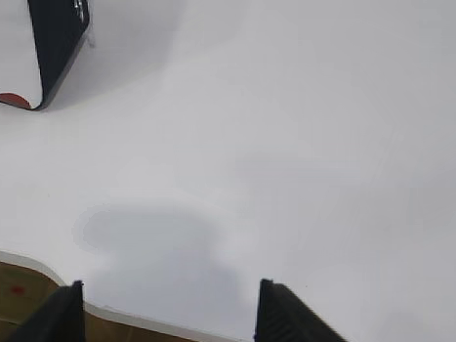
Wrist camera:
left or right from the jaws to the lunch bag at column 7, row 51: left
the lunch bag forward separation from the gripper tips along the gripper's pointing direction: 29.9 centimetres
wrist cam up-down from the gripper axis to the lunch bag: 3.5 centimetres up
